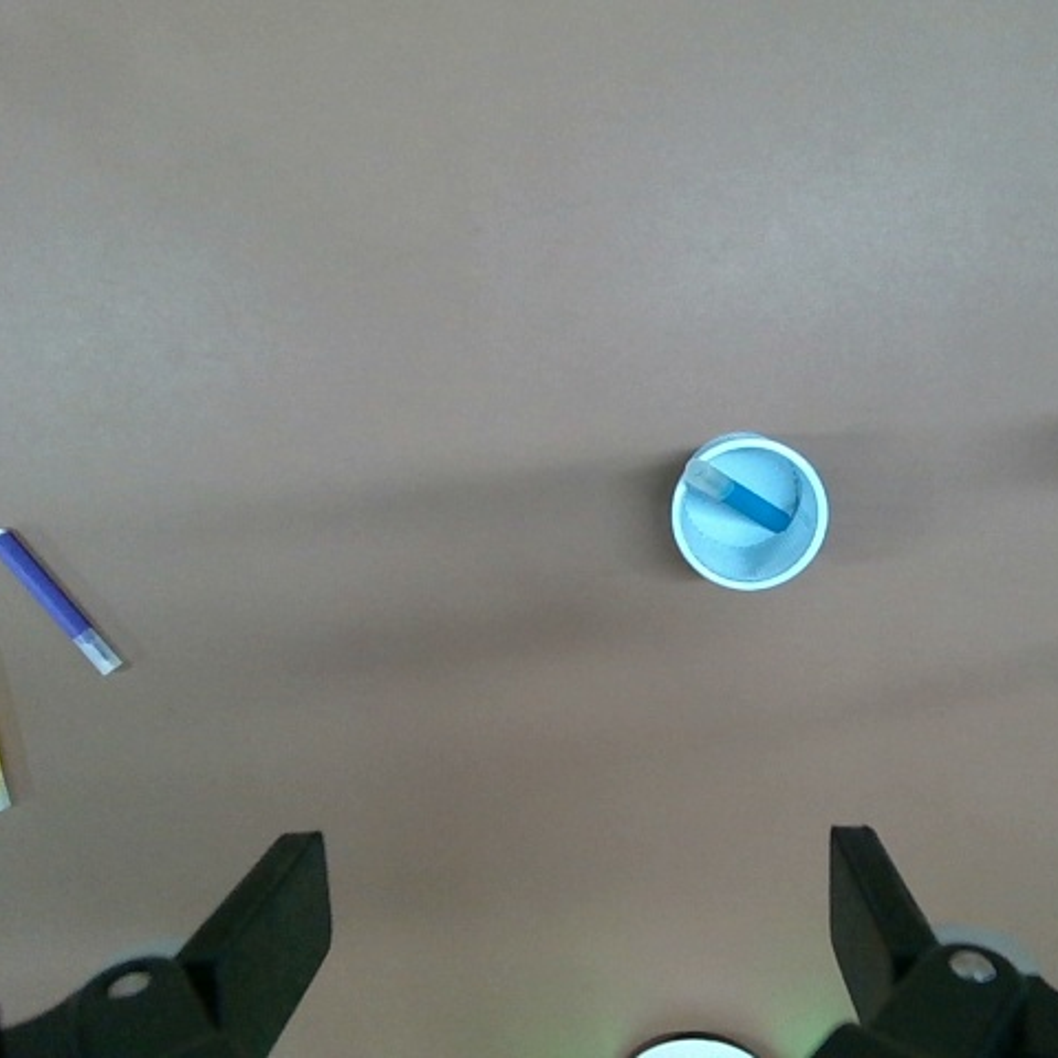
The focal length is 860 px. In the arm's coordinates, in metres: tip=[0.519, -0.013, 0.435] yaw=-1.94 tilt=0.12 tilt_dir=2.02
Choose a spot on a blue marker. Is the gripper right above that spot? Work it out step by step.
Blue marker: pixel (706, 479)
Where the gripper would land: (667, 487)
Offset right in the picture ≈ 0.027 m
Offset up in the picture ≈ 0.007 m
Picture right, in the arm's axes = (cos(yaw), sin(yaw)) = (cos(-1.94), sin(-1.94)) = (-0.361, -0.933)
Picture up, in the arm's axes = (-sin(yaw), cos(yaw)) = (0.933, -0.361)
Move = offset right × picture right + offset up × picture up = 0.027 × (-0.361, -0.933) + 0.007 × (0.933, -0.361) = (-0.003, -0.028) m
New position = tip + move = (0.519, -0.013) + (-0.003, -0.028) = (0.516, -0.041) m
Length of the move = √((-0.003)² + (-0.028)²) = 0.028 m
Lined up (within 0.02 m)? 0.028 ≥ 0.02, so no
